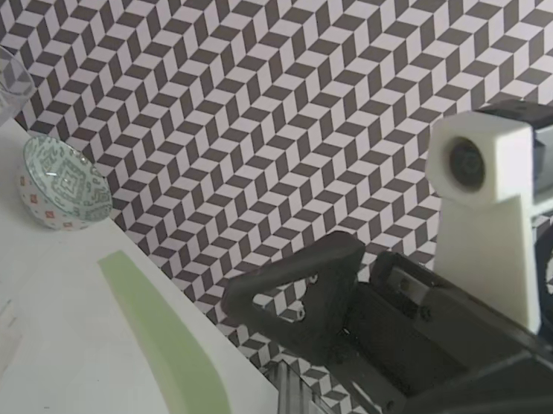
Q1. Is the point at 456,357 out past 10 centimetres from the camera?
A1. yes

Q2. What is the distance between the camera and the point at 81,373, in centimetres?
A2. around 46.9 centimetres

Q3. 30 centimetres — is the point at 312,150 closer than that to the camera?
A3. no

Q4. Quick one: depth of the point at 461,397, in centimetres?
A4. around 17.9 centimetres

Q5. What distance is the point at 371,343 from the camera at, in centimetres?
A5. around 26.6 centimetres

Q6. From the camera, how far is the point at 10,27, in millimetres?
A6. around 621 millimetres

